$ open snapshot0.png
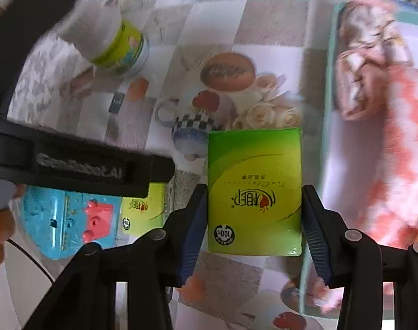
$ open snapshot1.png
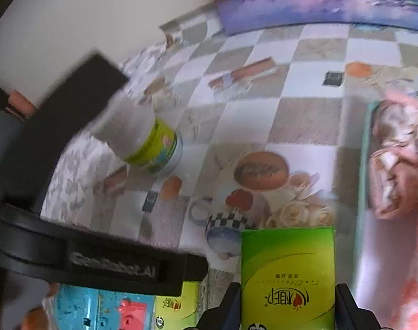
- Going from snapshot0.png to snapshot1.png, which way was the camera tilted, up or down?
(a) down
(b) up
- (b)
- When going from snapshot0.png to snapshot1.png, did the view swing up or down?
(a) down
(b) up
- (b)
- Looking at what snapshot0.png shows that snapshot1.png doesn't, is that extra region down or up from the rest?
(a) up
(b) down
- (b)
